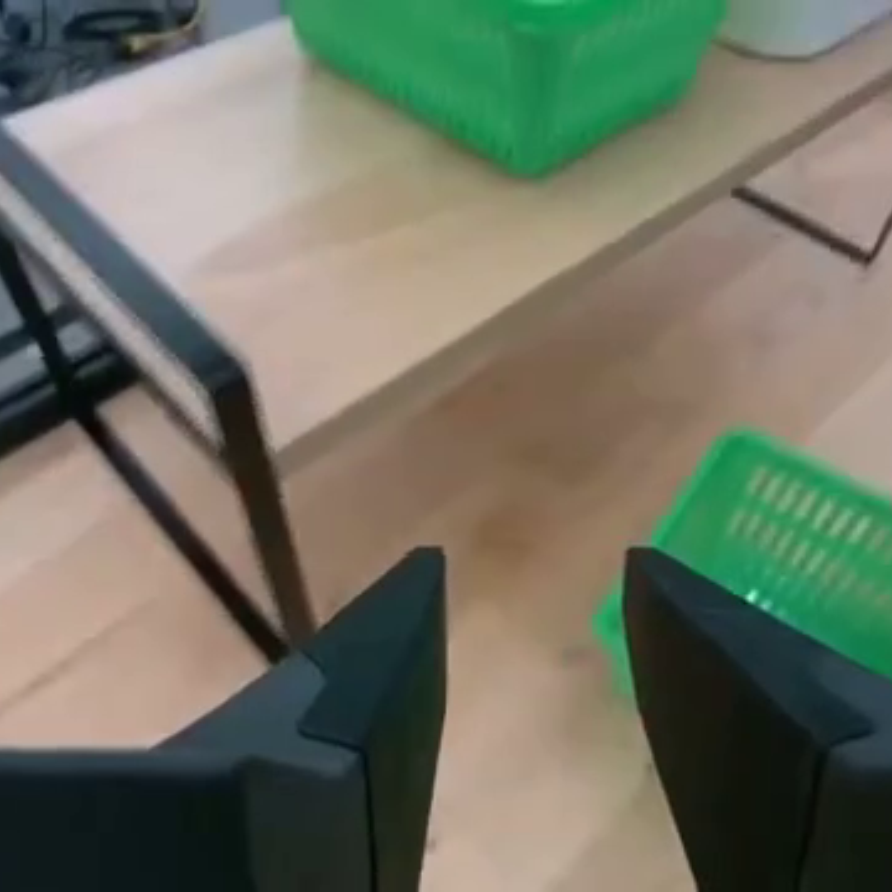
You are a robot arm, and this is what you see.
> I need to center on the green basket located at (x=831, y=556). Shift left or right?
right
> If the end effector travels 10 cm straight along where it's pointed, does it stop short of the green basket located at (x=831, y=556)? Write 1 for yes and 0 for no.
1
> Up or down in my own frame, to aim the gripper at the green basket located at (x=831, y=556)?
down
